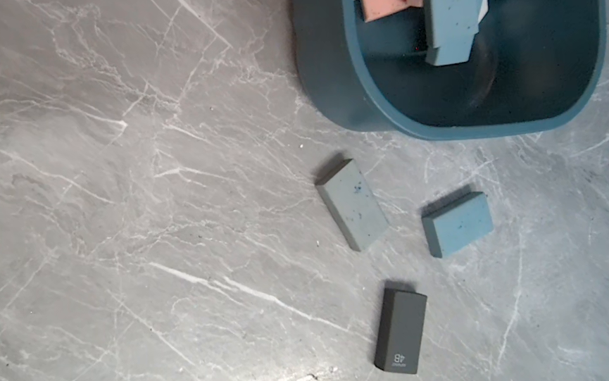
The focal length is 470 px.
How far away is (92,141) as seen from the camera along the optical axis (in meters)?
0.213

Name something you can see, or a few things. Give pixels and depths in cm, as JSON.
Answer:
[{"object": "shorter blue eraser", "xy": [457, 222], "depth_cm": 31.5}, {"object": "black eraser", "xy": [401, 328], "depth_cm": 29.4}, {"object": "speckled blue eraser", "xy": [352, 205], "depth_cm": 27.7}]

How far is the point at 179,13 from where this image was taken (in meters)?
0.235

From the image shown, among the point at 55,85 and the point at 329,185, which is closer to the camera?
the point at 55,85

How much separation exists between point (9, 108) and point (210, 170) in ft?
0.329

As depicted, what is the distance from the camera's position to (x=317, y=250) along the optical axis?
276mm

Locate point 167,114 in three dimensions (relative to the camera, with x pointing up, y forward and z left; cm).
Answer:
(3.6, 23.2, 7.1)

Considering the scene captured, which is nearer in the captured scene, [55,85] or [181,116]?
[55,85]

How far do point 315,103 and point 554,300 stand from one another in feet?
0.761

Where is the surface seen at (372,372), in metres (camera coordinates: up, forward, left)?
(-0.102, 0.295, -0.037)

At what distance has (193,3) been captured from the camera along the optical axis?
239 millimetres

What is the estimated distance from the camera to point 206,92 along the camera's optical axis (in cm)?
24.3

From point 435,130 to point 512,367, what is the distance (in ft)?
0.665

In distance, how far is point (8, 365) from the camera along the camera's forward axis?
19.4cm

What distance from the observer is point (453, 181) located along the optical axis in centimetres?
32.7

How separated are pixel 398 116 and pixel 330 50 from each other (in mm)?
42

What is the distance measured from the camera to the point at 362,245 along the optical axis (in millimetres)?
280

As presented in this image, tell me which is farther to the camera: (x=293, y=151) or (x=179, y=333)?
(x=293, y=151)
